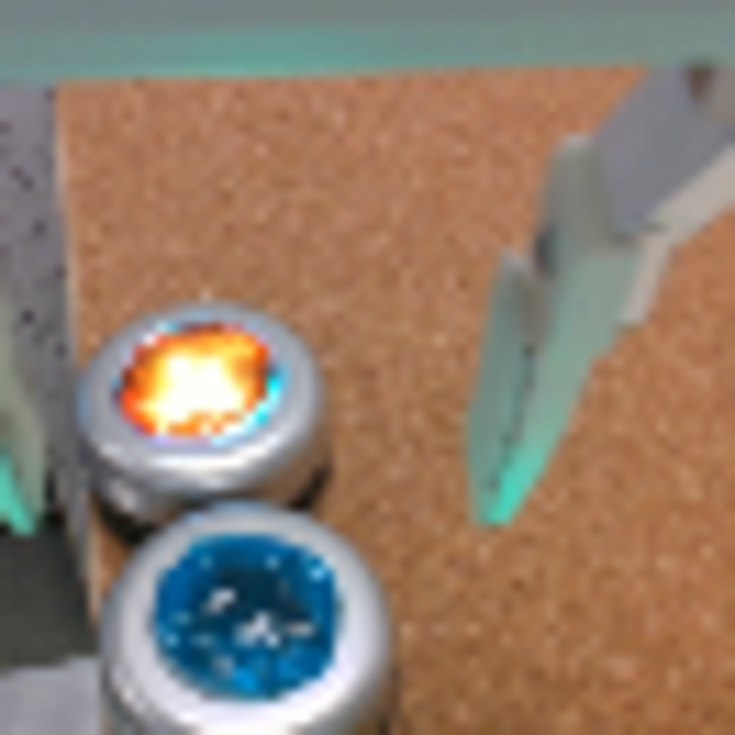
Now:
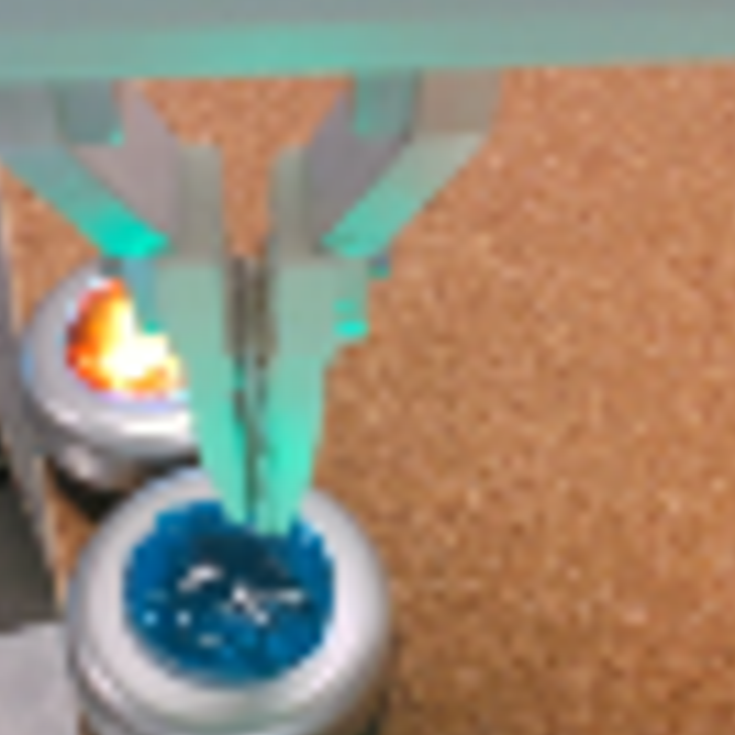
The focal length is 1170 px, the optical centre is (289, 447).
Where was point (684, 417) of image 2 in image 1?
[684, 489]
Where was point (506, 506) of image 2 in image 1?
[510, 561]
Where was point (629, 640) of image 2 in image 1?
[616, 690]
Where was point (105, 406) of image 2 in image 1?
[148, 445]
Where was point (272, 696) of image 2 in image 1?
[278, 714]
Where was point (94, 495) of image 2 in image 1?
[134, 528]
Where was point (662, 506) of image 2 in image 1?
[656, 569]
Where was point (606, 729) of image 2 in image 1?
out of view
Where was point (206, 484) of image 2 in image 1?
[232, 521]
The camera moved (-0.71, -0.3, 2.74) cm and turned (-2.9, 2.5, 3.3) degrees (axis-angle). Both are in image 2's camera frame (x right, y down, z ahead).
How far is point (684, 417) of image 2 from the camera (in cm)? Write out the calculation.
Match in image 1: (684, 489)
Lens distortion: small
With the camera's turn undone = (684, 489) rotated by (2.9, -2.5, -3.3) degrees = (628, 409)
Disparity in x = 628 - 684 = -56 px
Pixels from centre = 628 - 289 = 339 px
Depth = (focal length * move right - pixels from centre * move ahead) / disparity = (1170 * (-0.71) - 339 * 2.74) / (-56) = (-830.7 - 928.86) / (-56) = -1759.56 / (-56) = 31.4 cm
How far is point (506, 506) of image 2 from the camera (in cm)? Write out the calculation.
Match in image 1: (510, 561)
Lens distortion: small
With the camera's turn undone = (510, 561) rotated by (2.9, -2.5, -3.3) degrees = (461, 490)
Disparity in x = 461 - 506 = -45 px
Pixels from centre = 461 - 289 = 172 px
Depth = (focal length * move right - pixels from centre * move ahead) / disparity = (1170 * (-0.71) - 172 * 2.74) / (-45) = (-830.7 - 471.28) / (-45) = -1301.98 / (-45) = 28.9 cm
